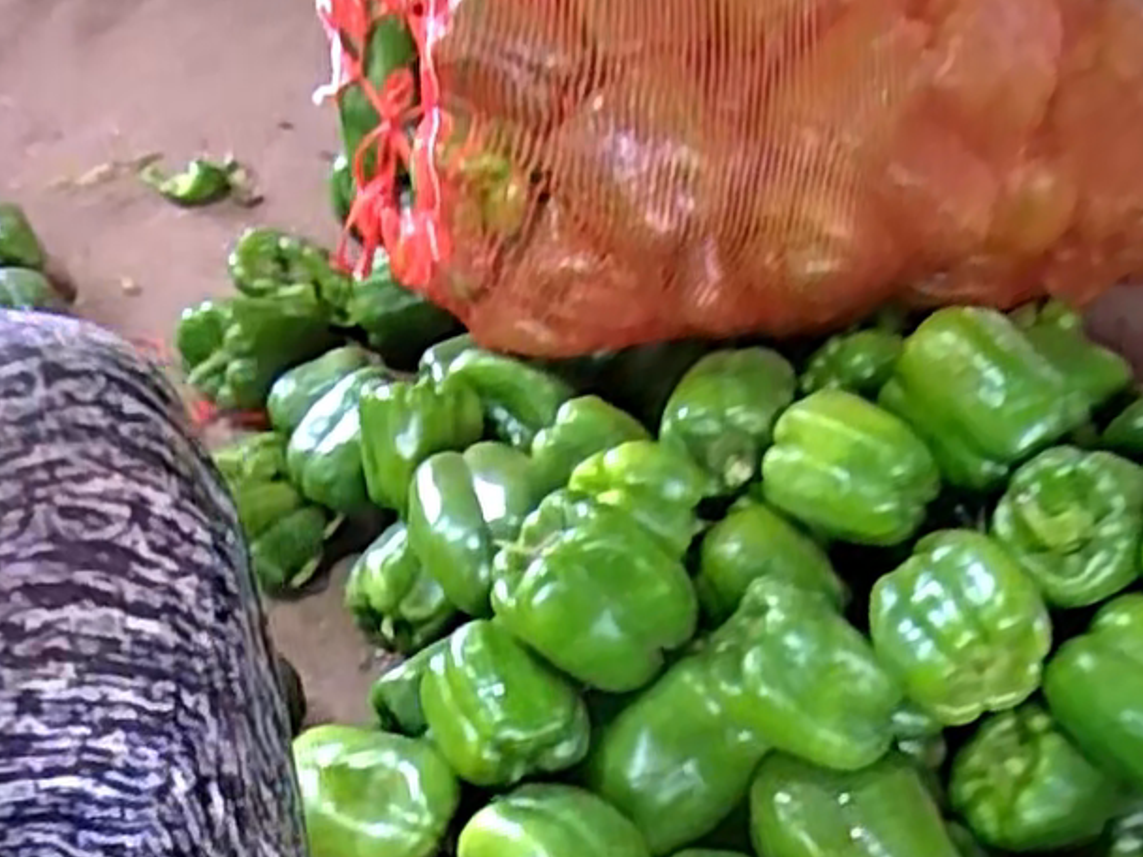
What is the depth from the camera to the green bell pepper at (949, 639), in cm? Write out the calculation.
Edges: (900, 563), (1025, 699)
True span across the line of sight ≈ 9.7 cm
Span in the image = √((1025 - 900)² + (699 - 563)²) = 185 px
Focal length ≈ 1250 px
Depth = focal length × true span / span in the image = 1250 × 9.7 / 185 = 65.5 cm
